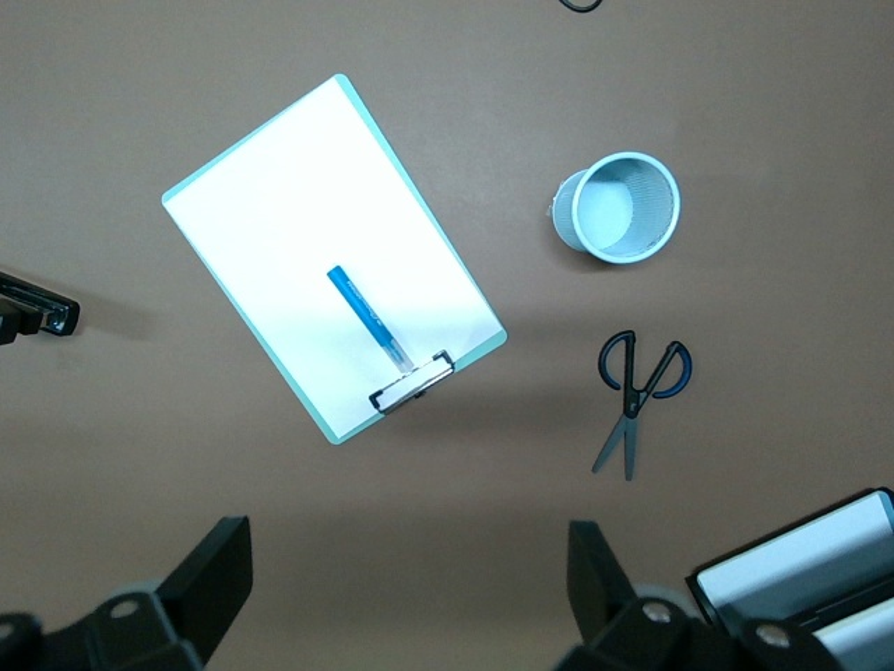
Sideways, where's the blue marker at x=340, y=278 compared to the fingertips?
left 95 mm

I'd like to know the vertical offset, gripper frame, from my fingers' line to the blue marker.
up 74 mm

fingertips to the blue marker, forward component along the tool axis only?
about 385 mm

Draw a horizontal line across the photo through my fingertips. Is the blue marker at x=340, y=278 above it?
yes

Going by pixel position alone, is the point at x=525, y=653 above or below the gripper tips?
below

